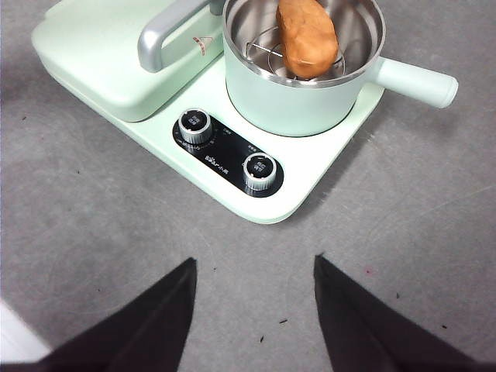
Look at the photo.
the potato offset from gripper (L/R) (meters; use signs: + is right) = 0.051
axial distance tip to the potato (meters) = 0.260
up/down move to align with the potato (tool frame) (meters; positive means down) = -0.084
